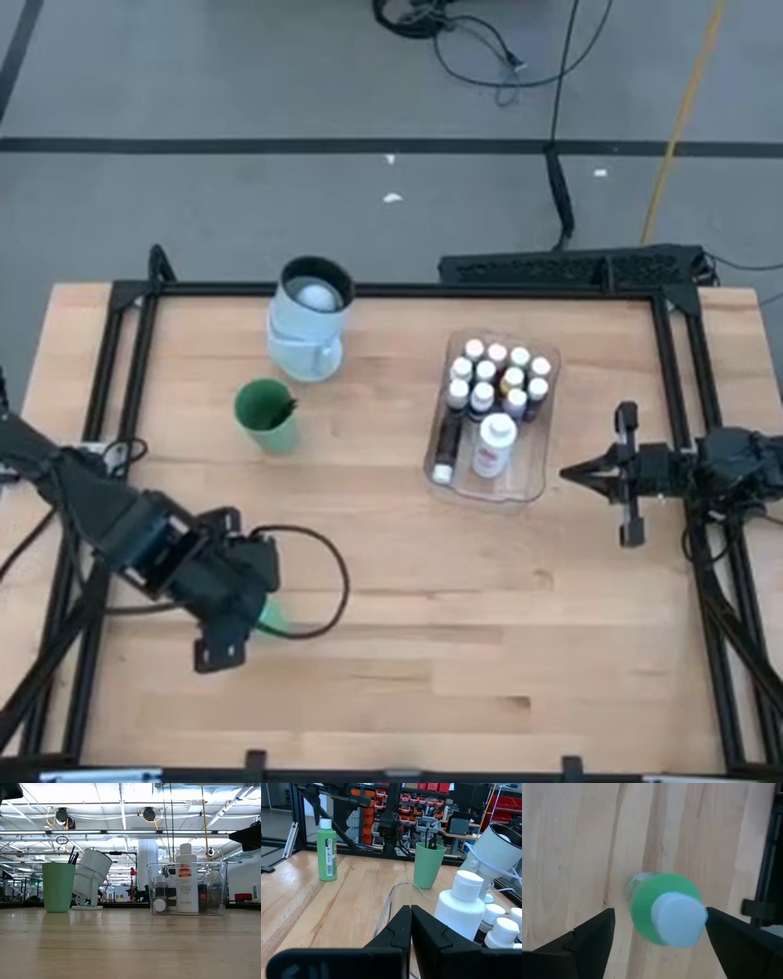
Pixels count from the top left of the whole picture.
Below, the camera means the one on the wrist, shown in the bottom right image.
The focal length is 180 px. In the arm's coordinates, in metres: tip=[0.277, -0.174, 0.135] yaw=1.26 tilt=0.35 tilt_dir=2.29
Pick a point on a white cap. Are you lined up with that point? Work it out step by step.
White cap: pixel (678, 919)
Going straight down, the gripper lands at: (658, 913)
Offset right in the picture ~ 0.005 m
Offset up in the picture ~ 0.002 m
Picture right, in the arm's axes = (cos(yaw), sin(yaw)) = (cos(1.26), sin(1.26)) = (0.306, 0.952)
Picture up, in the arm's axes = (-sin(yaw), cos(yaw)) = (-0.952, 0.306)
Move = offset right * picture right + offset up * picture up = 0.005 * (0.306, 0.952) + 0.002 * (-0.952, 0.306) = (0.000, 0.005) m
Target = tip + move = (0.277, -0.174) + (0.000, 0.005) = (0.277, -0.169) m
Distance to move = sqrt(0.000**2 + 0.005**2) = 0.005 m
Lined up (within 0.02 m)? 0.005 < 0.02, so yes
